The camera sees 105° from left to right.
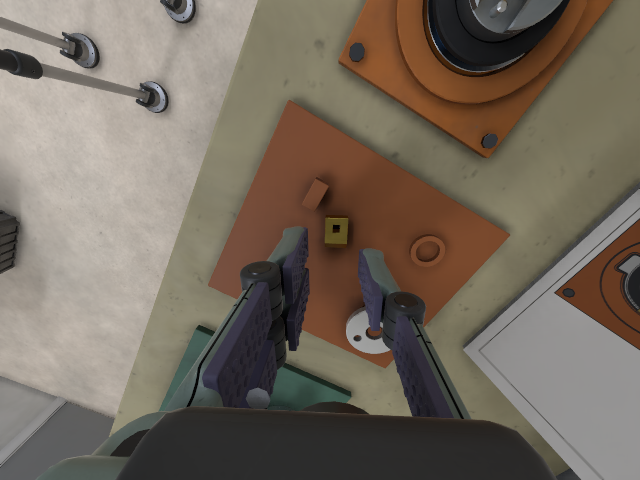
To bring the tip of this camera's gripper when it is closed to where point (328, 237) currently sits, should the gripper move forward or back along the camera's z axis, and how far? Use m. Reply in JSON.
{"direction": "forward", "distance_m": 0.026}

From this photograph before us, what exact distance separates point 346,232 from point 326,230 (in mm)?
13

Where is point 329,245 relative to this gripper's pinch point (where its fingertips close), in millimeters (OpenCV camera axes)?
(-1, -16, 31)

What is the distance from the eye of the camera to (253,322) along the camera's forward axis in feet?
0.231

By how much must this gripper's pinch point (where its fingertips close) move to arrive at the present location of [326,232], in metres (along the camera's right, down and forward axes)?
(-0.003, -0.025, 0.025)

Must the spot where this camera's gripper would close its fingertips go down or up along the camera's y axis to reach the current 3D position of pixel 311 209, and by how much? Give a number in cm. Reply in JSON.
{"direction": "up", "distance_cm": 3.9}

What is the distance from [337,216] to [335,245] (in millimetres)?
19

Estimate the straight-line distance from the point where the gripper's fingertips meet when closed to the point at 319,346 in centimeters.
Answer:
10.6

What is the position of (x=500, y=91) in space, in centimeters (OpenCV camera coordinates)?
(9.1, -7.5, 12.4)

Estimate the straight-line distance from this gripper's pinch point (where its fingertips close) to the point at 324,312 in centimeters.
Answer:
6.8

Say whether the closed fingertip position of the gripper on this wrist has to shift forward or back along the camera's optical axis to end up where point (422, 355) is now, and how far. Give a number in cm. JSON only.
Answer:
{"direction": "back", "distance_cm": 5.9}

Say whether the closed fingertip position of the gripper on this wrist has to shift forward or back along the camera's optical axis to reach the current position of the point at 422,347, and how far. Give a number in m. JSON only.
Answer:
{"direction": "back", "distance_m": 0.056}

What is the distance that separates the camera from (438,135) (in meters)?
0.143

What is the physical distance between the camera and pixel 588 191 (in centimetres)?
15.1

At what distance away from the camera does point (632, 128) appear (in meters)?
0.137

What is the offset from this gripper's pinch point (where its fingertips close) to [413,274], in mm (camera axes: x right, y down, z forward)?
(58, 4, 41)

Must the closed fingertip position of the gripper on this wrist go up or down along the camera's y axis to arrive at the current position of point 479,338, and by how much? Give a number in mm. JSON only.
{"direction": "down", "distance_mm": 55}

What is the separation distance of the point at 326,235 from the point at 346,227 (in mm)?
14

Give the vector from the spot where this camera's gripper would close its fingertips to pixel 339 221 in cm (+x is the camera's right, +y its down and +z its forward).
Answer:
(0.5, -3.1, 2.2)

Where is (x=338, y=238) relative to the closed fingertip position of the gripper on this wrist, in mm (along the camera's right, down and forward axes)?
(5, -21, 26)
